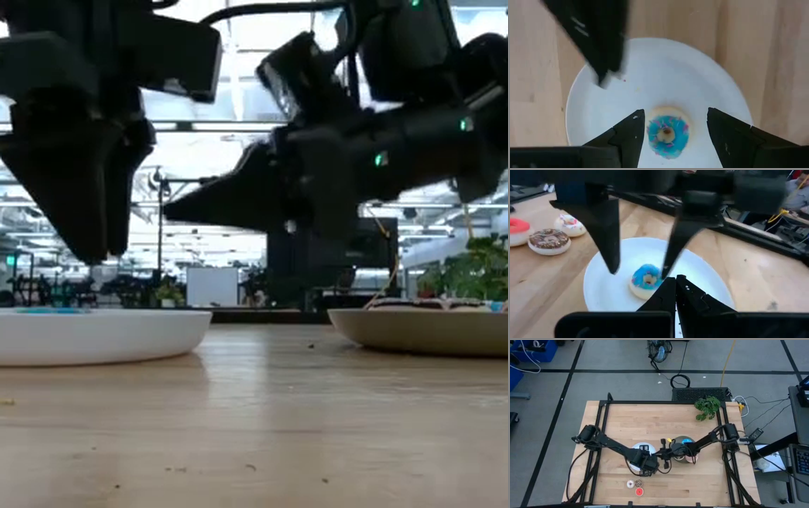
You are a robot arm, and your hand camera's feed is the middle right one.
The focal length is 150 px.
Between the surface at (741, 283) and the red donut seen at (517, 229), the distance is 36.8 cm.
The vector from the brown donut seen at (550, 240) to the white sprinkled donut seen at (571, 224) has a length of 4.7 cm.
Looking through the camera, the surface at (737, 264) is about 33.9 cm away.
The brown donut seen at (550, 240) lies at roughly 20.9 cm from the camera.
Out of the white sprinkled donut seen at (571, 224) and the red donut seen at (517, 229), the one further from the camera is the white sprinkled donut.
